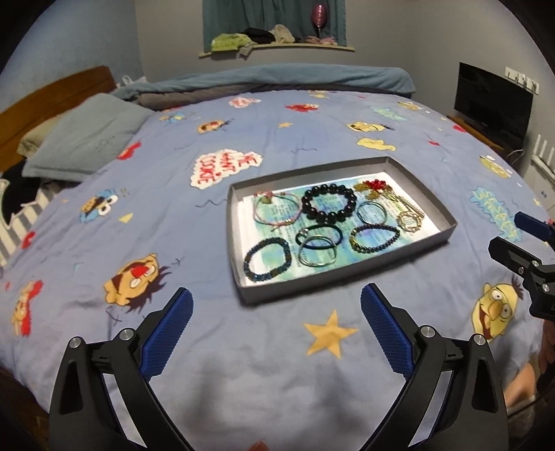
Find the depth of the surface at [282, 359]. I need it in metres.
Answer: The camera is 0.175m from the surface at [282, 359].
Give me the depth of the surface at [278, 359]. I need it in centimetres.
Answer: 17.5cm or so.
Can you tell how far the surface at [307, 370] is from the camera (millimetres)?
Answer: Close to 168mm.
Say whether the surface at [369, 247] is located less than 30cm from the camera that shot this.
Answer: yes
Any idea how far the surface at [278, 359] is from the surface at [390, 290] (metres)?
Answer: Just about 0.139m.
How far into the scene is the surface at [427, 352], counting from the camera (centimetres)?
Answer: Somewhere near 5.2cm.
